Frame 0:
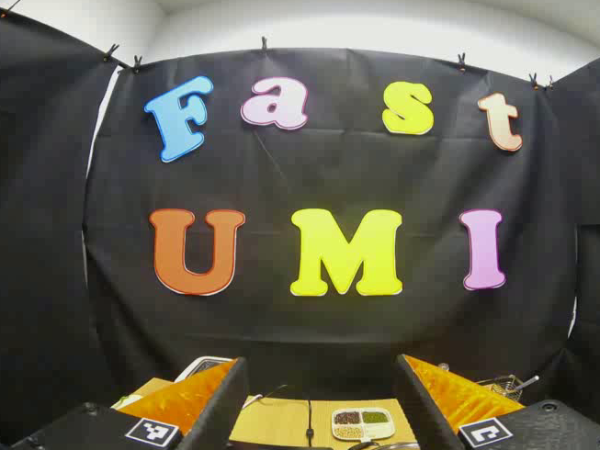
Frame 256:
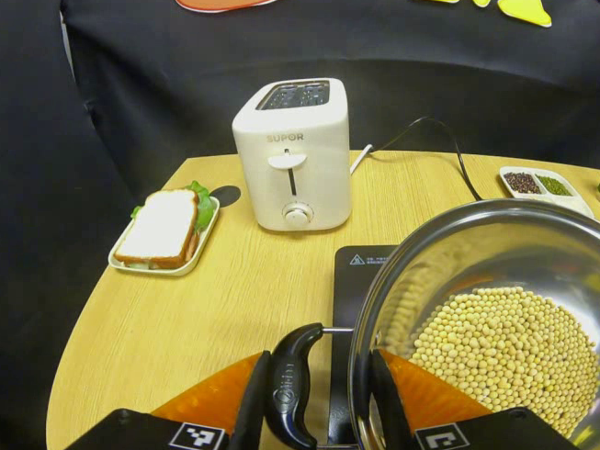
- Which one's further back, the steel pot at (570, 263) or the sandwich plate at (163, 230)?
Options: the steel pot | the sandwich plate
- the sandwich plate
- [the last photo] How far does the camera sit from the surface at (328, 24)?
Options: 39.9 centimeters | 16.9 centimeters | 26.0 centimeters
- 39.9 centimeters
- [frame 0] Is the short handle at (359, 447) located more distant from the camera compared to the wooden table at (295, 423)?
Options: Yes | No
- No
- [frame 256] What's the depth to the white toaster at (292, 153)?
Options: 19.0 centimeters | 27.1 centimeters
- 27.1 centimeters
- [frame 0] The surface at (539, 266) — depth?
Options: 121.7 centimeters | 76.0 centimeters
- 76.0 centimeters
